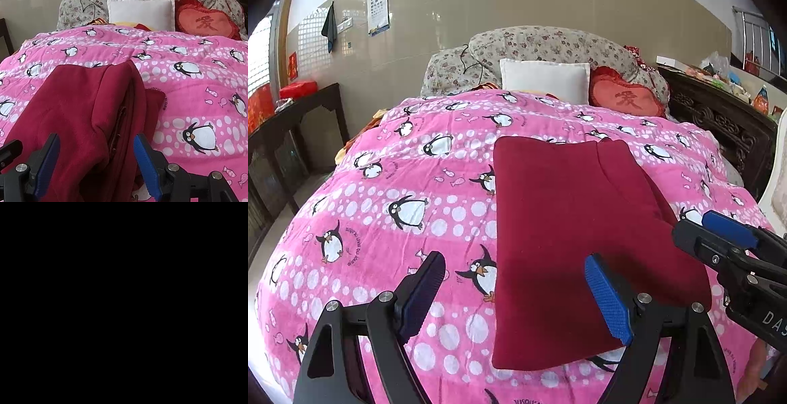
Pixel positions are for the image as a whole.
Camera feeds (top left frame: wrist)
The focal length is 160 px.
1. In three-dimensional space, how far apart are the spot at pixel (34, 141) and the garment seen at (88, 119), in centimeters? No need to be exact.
Estimated: 7cm.
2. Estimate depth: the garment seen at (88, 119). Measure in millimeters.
Roughly 172mm.
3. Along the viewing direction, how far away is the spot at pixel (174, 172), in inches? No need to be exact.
Maybe 3in.
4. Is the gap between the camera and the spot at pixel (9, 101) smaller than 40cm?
yes
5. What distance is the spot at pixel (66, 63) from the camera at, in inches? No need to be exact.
About 14in from the camera.
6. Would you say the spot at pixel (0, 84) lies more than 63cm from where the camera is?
no
